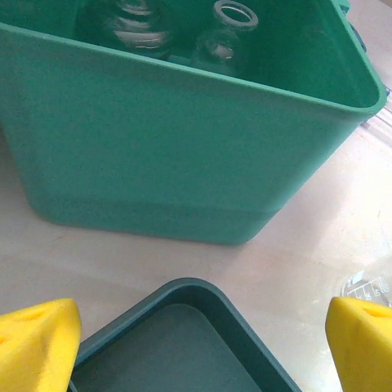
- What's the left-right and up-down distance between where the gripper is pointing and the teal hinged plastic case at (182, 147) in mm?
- Left: 8 millimeters; up: 34 millimeters.
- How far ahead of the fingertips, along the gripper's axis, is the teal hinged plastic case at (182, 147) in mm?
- 55 millimeters.
